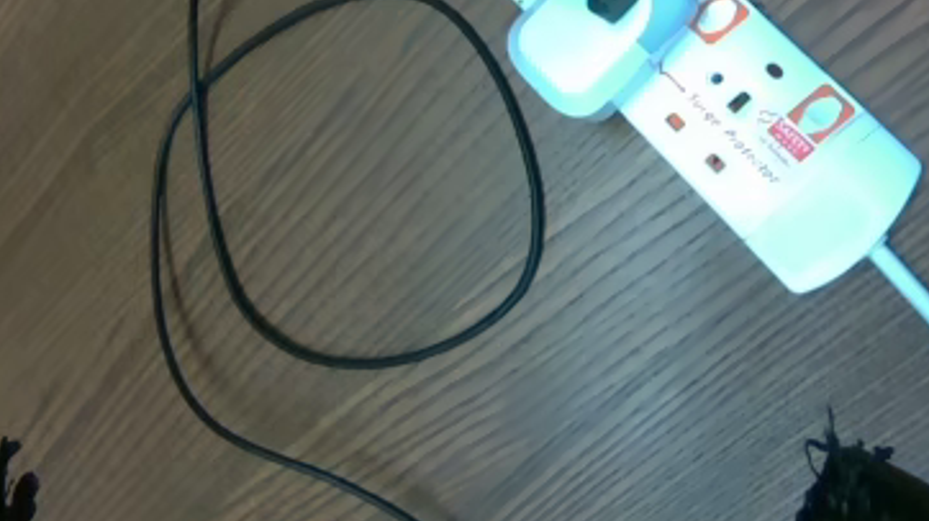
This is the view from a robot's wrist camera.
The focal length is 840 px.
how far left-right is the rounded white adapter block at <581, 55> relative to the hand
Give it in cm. 6.3 cm to the right
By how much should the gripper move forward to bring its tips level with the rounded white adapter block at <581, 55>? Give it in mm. about 237 mm
